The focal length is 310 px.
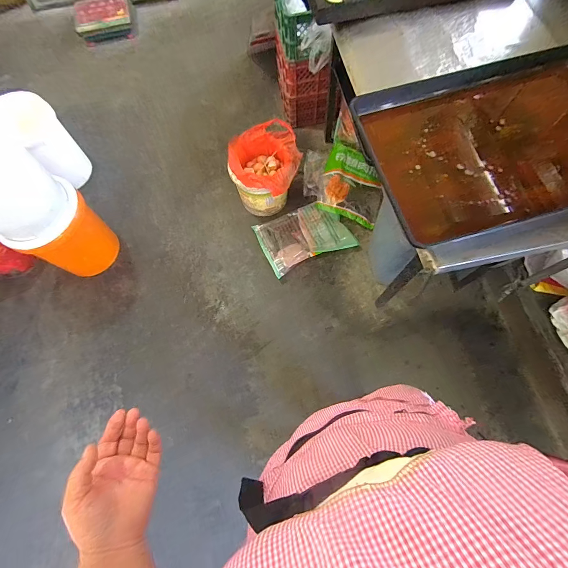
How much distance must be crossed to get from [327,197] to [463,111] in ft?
2.450

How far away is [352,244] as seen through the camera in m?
1.400

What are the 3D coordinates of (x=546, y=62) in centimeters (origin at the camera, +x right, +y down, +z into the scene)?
(68.7, -58.0, 81.7)

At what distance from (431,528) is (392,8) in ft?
3.843

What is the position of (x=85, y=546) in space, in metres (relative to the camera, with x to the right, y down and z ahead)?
(-0.193, 0.256, 0.304)

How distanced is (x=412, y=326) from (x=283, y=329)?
54.3 cm

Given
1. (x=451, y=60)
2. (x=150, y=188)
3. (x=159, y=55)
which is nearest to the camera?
(x=451, y=60)

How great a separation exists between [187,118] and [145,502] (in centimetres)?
191.4

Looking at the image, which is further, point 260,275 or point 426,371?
point 260,275

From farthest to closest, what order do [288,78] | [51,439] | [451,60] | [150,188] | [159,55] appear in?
1. [159,55]
2. [150,188]
3. [288,78]
4. [51,439]
5. [451,60]

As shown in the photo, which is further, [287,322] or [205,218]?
[205,218]

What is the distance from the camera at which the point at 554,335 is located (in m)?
1.124

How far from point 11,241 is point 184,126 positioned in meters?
1.070

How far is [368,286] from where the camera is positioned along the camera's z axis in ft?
4.576

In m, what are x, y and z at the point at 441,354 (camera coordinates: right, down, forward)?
(0.638, 0.288, 1.269)

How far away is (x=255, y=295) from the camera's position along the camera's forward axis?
1.396m

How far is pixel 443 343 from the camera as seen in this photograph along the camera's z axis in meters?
1.290

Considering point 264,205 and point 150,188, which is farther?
point 150,188

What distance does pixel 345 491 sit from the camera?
0.750 ft

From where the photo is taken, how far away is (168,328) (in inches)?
53.90

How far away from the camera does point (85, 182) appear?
164.0 centimetres

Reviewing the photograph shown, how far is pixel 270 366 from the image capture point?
1308 millimetres

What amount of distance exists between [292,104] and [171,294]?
3.670 feet
